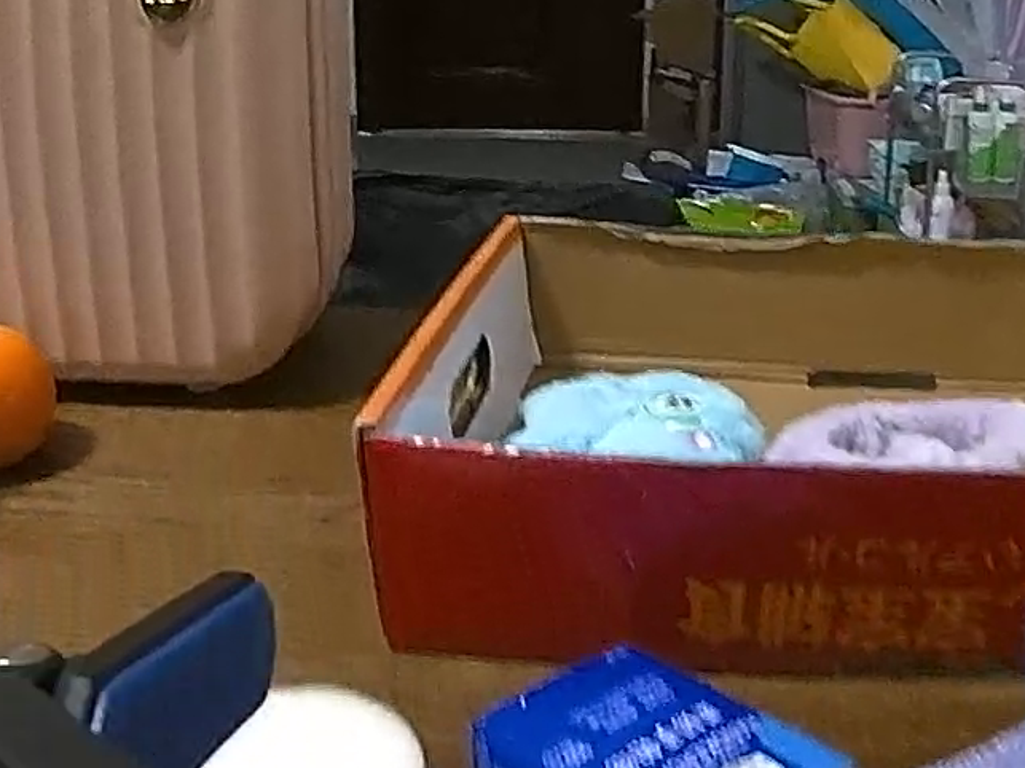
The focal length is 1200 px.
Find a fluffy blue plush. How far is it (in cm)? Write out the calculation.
Pixel: (667, 416)
Opposite edges: (524, 407), (759, 420)
Size in pixels = sqrt((759 - 524)^2 + (420 - 407)^2) = 235 px
Real size ≈ 8.3 cm
Distance from the camera = focal length * real size / size in pixels = 1200 * 8.3 / 235 = 42.4 cm
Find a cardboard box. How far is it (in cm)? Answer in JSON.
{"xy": [746, 566], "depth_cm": 30.8}
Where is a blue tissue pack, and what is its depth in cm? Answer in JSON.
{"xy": [624, 760], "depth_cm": 25.0}
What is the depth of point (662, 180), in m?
3.192
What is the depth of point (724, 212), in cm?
272.3
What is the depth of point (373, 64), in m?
4.743
